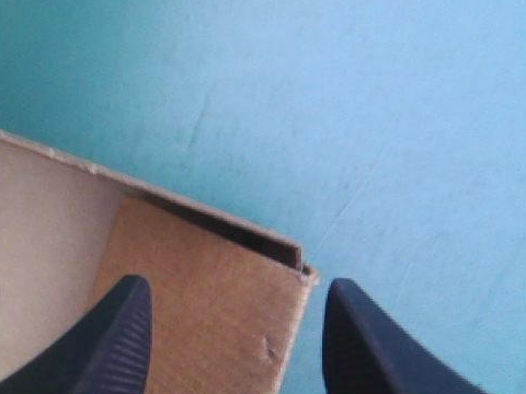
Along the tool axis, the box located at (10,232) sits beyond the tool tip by 0.13m.
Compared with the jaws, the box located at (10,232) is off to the left.
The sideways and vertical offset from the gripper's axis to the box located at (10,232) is 0.11m to the left and 0.05m down.
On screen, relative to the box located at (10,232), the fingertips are lower.
